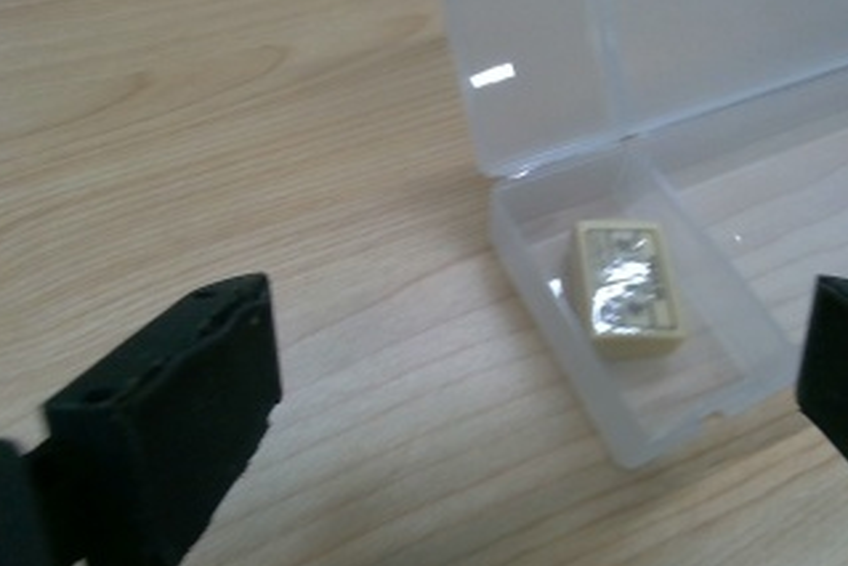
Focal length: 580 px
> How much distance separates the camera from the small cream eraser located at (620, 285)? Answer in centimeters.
14.2
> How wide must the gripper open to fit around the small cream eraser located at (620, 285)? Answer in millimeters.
25
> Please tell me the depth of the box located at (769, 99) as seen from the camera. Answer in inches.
6.9
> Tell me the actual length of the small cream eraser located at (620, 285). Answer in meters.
0.035
